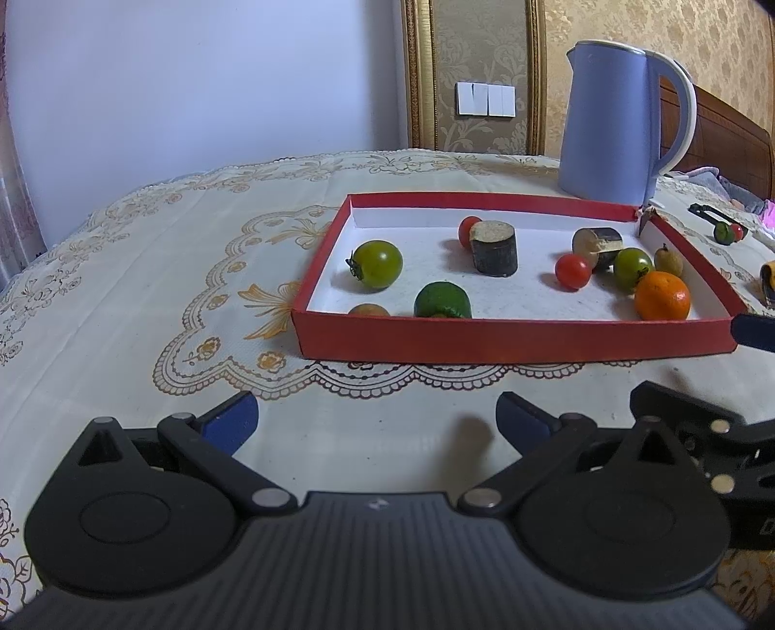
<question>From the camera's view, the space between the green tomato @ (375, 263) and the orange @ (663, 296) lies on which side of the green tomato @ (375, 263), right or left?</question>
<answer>Right.</answer>
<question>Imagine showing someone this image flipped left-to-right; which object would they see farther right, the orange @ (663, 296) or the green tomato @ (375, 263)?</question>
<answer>The green tomato.</answer>
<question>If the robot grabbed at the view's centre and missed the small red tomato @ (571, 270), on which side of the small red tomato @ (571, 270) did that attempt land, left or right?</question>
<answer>Left.</answer>
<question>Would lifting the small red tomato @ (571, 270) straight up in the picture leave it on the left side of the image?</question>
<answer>No.</answer>
